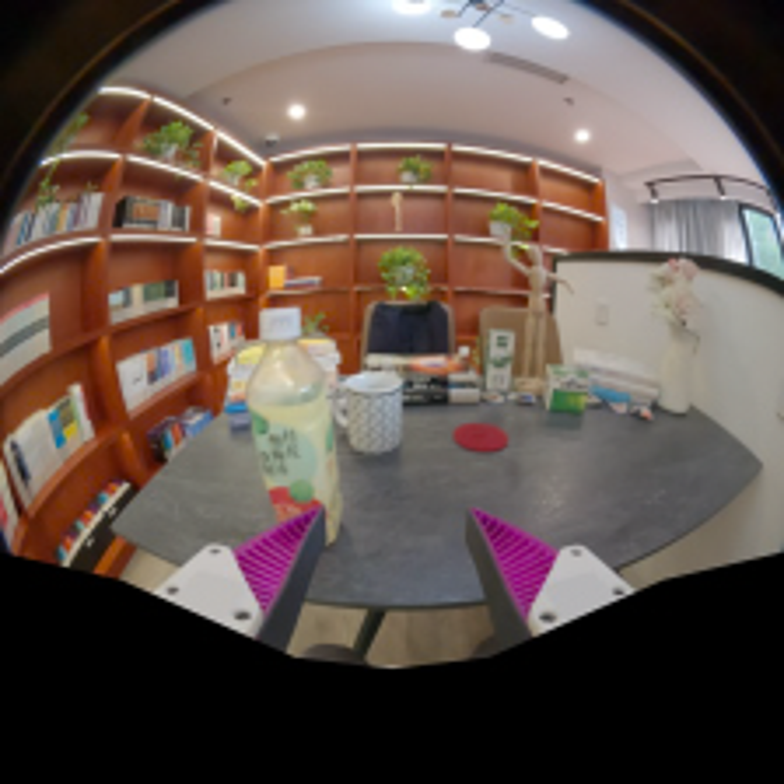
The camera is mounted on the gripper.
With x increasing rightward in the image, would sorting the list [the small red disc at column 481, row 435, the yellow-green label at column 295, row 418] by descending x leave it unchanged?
yes
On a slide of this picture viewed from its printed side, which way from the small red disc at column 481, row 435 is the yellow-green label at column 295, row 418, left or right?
left
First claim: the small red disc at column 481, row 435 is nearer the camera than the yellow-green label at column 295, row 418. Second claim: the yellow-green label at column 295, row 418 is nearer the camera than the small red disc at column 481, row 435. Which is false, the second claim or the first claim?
the first claim
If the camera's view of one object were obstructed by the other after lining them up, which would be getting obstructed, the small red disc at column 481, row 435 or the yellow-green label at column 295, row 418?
the small red disc
